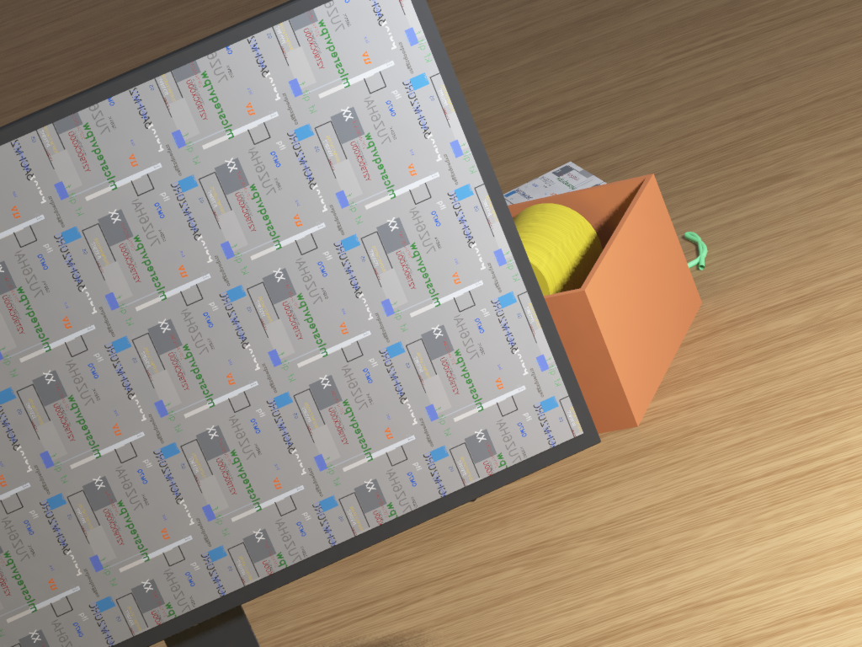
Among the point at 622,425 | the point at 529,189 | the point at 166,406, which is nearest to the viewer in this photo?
the point at 166,406

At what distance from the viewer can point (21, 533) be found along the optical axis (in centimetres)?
193.2

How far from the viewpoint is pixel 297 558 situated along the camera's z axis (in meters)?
1.98

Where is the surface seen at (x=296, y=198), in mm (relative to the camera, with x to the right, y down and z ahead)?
(-84, -79, 1902)

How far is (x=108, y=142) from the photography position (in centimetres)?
186.5

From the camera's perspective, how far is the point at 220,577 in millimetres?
1970

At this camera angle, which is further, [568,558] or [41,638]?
[568,558]

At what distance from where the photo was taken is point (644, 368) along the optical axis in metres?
2.33

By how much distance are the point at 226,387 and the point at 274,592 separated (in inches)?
15.10

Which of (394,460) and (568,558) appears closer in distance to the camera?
(394,460)

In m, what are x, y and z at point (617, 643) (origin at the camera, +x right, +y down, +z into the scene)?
(0.124, 0.213, 2.016)

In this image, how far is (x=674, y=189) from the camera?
271.2cm

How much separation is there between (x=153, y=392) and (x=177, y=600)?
0.14 meters

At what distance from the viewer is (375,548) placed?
7.490ft

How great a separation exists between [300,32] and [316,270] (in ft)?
0.51

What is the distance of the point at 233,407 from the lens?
193.6 cm

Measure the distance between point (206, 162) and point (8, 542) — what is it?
0.28 m

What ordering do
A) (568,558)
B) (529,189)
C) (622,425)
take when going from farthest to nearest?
(529,189), (622,425), (568,558)

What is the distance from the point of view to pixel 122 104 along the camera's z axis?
1.86 m

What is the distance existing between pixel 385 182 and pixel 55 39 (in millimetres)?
2197

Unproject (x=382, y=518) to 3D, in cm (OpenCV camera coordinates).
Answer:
(-3.2, 12.8, 198.1)

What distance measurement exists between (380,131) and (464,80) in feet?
4.37
